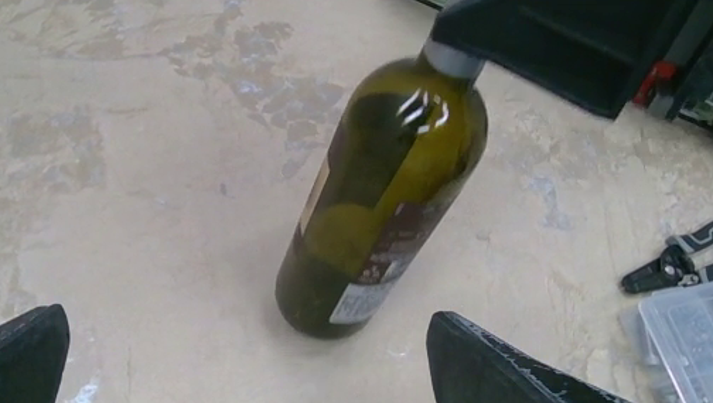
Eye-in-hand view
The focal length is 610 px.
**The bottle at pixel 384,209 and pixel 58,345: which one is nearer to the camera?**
Pixel 58,345

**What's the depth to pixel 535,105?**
640 millimeters

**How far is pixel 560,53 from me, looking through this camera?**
253 millimeters

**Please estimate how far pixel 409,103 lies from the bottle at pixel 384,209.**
60 millimeters

